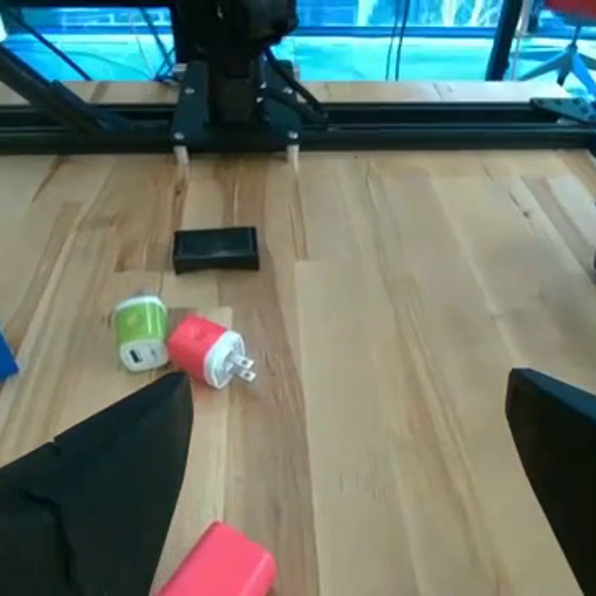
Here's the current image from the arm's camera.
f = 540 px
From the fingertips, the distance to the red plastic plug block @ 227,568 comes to 13.9 centimetres.
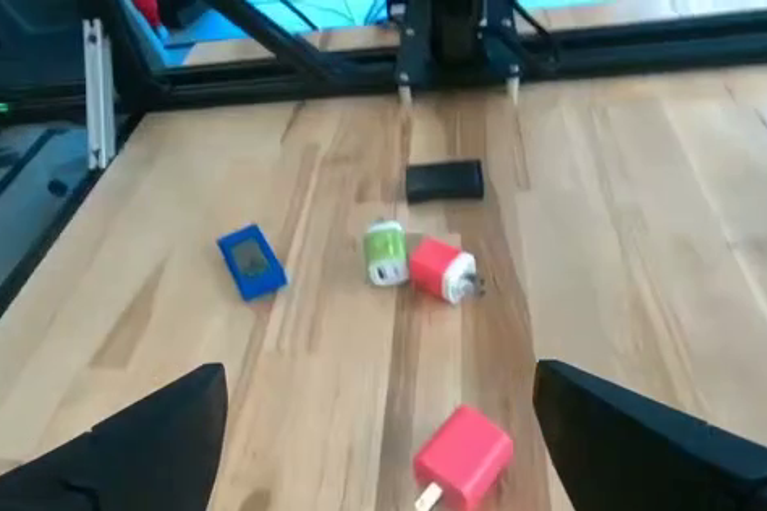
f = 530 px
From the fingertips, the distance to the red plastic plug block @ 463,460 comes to 15.8 centimetres.
